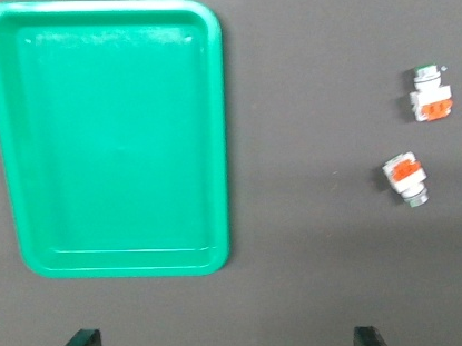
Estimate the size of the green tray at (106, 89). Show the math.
True span ≈ 33.0 cm
Edges: (100, 1), (109, 276)
Span in the image = √((109 - 100)² + (276 - 1)²) = 275 px
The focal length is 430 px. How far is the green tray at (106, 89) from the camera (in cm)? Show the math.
Distance = focal length × true span / span in the image = 430 × 33.0 / 275 = 51.6 cm
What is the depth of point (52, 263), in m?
0.562
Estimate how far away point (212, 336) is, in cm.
62.1
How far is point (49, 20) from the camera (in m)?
0.485
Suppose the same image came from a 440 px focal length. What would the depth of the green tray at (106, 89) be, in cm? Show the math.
Distance = focal length × true span / span in the image = 440 × 33.0 / 275 = 52.8 cm
